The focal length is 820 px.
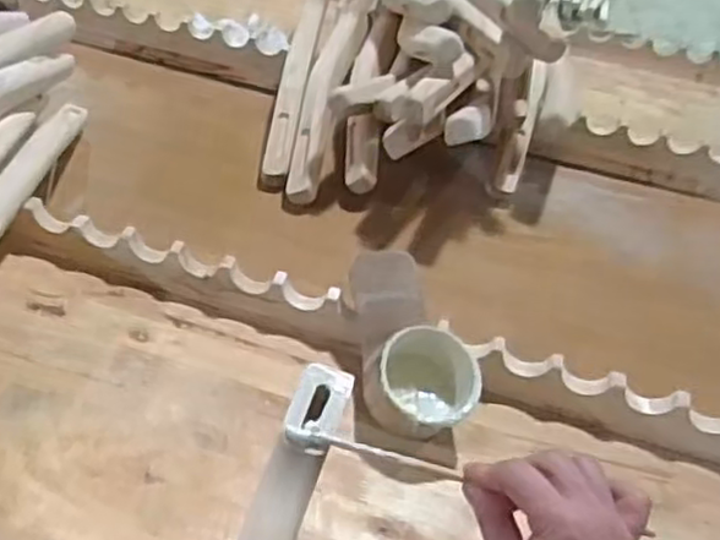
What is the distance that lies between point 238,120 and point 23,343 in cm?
51.5

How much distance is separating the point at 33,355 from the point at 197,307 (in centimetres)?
15.7

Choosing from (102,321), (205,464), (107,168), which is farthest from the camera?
(107,168)

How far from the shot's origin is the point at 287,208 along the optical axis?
956 millimetres

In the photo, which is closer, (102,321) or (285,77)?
(102,321)

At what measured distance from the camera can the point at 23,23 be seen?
2.882 feet

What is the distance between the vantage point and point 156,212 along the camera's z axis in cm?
90.8

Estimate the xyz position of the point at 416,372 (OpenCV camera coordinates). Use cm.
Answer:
(4.3, 8.5, 68.7)

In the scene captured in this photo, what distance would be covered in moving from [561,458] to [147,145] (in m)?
0.700

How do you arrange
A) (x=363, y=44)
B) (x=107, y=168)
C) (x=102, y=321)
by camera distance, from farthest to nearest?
(x=363, y=44) → (x=107, y=168) → (x=102, y=321)

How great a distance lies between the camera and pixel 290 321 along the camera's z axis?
73.5cm

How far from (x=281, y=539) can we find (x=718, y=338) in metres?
0.569

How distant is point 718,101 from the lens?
1268 mm

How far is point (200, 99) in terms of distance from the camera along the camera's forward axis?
112.2 cm

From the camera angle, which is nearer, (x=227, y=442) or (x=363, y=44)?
(x=227, y=442)

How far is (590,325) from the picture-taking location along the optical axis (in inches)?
33.33

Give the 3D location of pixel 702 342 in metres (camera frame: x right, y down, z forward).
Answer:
(0.324, 0.071, 0.854)

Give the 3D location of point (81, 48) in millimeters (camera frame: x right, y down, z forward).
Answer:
(-393, -312, 1117)

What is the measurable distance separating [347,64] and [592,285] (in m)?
0.419

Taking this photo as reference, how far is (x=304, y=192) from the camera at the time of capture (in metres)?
0.940

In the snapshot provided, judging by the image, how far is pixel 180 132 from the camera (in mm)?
1050

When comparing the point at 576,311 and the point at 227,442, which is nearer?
the point at 227,442

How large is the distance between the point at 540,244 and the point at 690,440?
1.059ft
